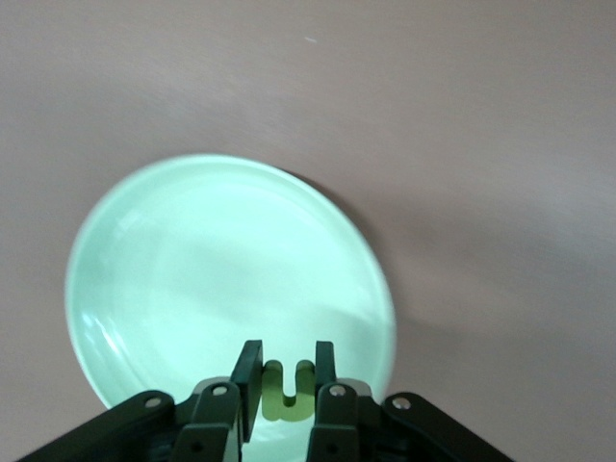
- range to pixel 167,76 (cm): 23
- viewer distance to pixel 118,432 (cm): 10
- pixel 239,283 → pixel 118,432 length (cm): 14
